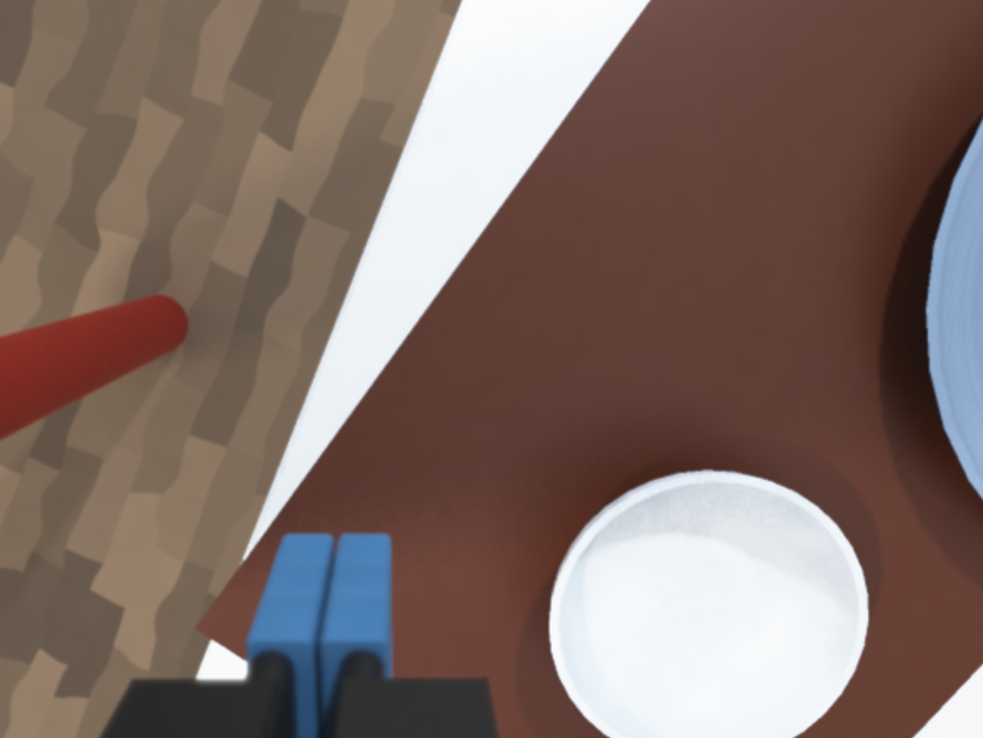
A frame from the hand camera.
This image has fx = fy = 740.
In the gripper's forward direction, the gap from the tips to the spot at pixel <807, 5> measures seven inches.
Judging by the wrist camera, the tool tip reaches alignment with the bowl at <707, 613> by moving down.
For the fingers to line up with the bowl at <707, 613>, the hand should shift five inches right.
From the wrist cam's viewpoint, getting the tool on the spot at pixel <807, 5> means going up.
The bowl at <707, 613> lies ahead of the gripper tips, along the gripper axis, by six inches.
